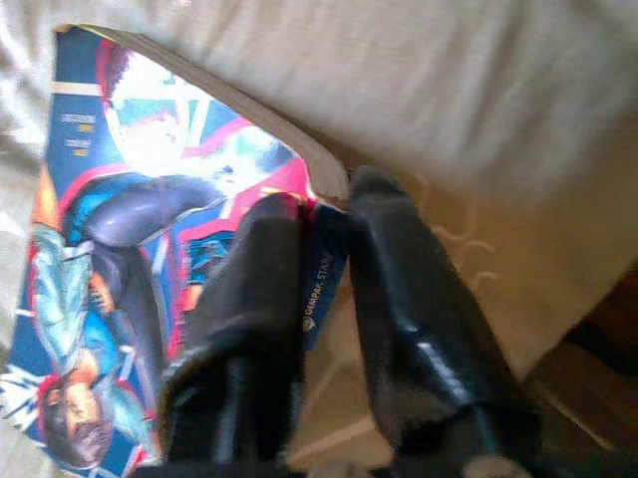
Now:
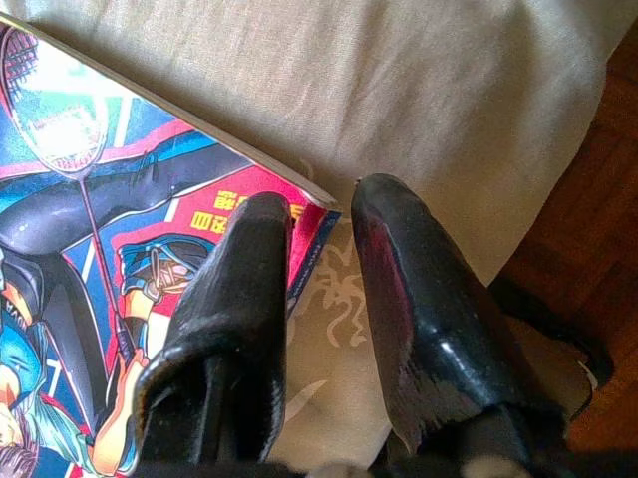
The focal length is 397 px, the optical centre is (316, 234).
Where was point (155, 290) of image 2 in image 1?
hidden
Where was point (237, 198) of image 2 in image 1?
hidden
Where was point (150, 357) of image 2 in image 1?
hidden
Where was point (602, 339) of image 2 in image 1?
out of view
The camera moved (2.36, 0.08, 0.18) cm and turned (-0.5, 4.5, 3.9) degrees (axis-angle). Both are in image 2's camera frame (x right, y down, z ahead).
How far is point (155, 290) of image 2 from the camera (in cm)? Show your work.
Match in image 1: hidden, so can't triangulate
Estimated depth: about 13.9 cm
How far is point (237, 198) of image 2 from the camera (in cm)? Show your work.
Match in image 1: hidden, so can't triangulate
Estimated depth: about 12.6 cm
